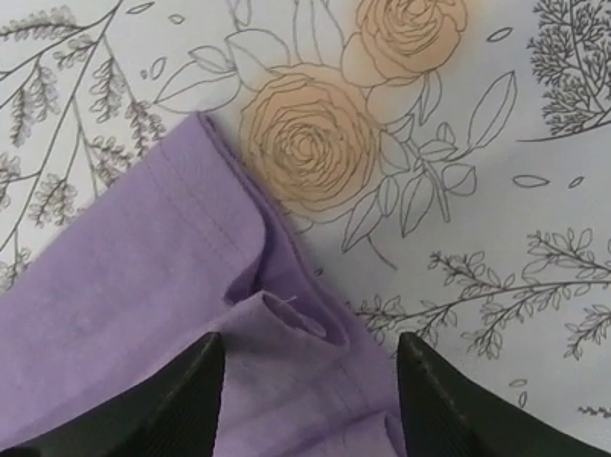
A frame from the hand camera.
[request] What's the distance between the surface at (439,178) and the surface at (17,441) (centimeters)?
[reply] 16.8
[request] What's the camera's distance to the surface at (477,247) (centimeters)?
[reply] 16.2
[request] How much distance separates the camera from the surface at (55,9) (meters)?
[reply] 0.172
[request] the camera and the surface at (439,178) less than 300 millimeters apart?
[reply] Yes
